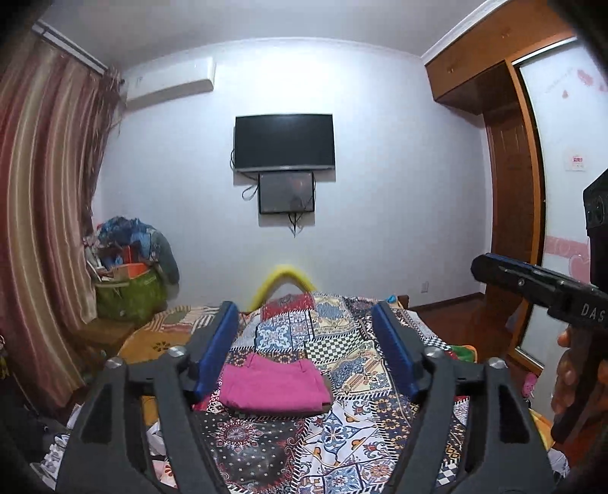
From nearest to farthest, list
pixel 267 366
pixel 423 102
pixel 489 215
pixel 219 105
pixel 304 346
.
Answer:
pixel 267 366
pixel 304 346
pixel 219 105
pixel 423 102
pixel 489 215

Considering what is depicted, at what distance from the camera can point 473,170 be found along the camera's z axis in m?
1.824

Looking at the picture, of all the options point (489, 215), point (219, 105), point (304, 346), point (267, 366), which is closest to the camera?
point (267, 366)

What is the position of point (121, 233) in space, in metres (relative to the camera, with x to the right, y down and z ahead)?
(-1.342, -0.079, 1.313)

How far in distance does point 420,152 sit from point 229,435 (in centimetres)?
217.4

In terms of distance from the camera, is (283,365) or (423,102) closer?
(283,365)

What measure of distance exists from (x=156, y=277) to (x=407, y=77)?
2777 mm

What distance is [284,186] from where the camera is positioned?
5.267 feet

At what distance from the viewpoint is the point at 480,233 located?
1938 mm

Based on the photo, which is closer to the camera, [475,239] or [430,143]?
[430,143]

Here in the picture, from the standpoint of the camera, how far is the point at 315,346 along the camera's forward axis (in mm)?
770

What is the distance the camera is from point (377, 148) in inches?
66.86

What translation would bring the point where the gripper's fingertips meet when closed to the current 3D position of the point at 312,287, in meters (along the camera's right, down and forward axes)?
(0.060, 0.302, 1.676)

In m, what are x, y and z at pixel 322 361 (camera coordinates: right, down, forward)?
(0.055, 0.387, 0.702)

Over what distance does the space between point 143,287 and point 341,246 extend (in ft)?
4.946

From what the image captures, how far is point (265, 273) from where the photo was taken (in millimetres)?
1765

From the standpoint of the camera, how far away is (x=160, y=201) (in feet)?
5.178

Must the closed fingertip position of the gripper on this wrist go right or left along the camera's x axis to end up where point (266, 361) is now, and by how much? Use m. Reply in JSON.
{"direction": "left", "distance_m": 0.108}

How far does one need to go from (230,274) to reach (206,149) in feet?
3.248

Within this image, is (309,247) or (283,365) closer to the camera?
(283,365)

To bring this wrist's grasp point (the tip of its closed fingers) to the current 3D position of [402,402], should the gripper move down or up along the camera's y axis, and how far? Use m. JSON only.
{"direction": "down", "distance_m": 0.341}

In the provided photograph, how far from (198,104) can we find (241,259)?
132.1 centimetres

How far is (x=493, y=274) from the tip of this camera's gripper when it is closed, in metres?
0.130

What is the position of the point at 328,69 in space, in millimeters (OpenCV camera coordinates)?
(191, -1468, 1545)

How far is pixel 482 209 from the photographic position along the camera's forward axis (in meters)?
1.898

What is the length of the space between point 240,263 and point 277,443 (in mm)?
1486

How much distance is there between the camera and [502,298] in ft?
5.369
